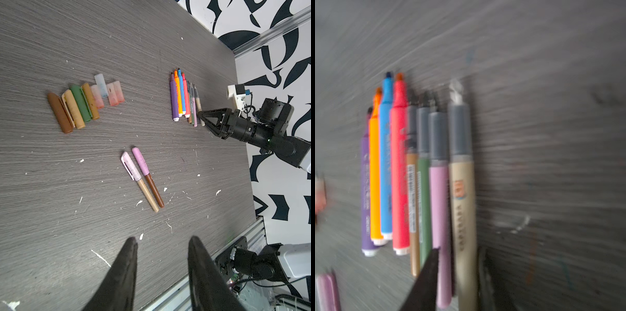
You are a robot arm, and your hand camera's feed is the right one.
How far does the camera sit from the lilac pen at column 439, row 204? Report lengths in cm. A rough figure will do. Answer in a sentence.
The distance between the camera and the lilac pen at column 439, row 204 comes out to 10 cm.
wrist camera vertical offset from the gripper's centerline to the tan pen at column 462, row 201
Report lengths in cm. A rough figure will do. Answer in a sentence.
In tool coordinates, the vertical delta from the gripper's pointing axis to the tan pen at column 462, row 201 is 3 cm up.
Compared with the jaws, is the lilac pen at column 439, row 204 on the left or the right? Answer in a sentence.
The lateral correction needed for the lilac pen at column 439, row 204 is to the left.
